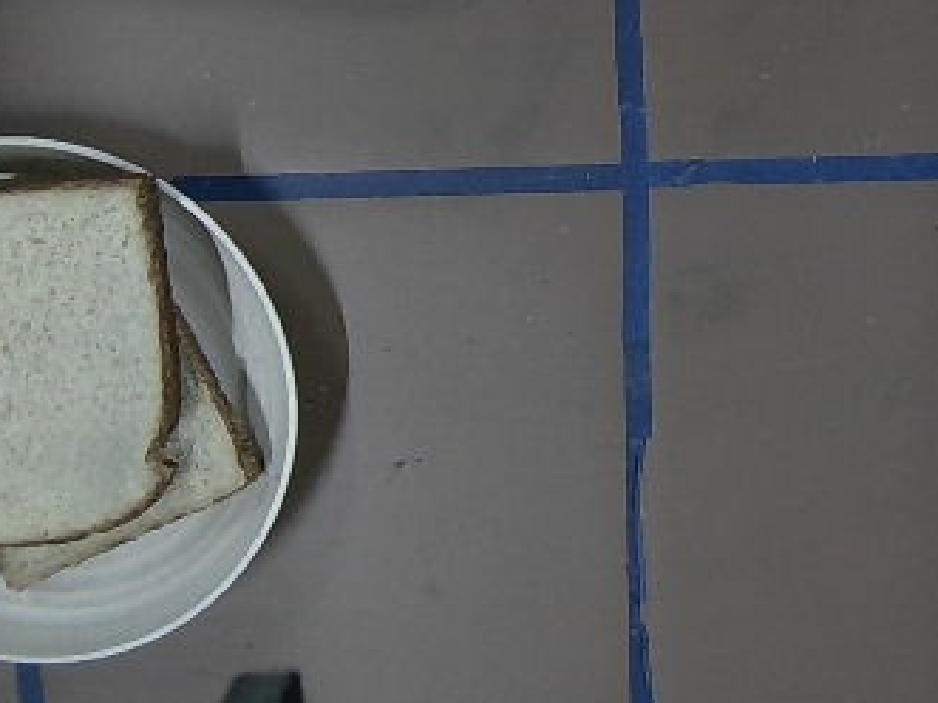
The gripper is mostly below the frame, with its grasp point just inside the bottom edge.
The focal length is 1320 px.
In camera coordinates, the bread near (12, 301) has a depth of 462 mm.
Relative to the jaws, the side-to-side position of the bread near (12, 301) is 219 mm to the left.
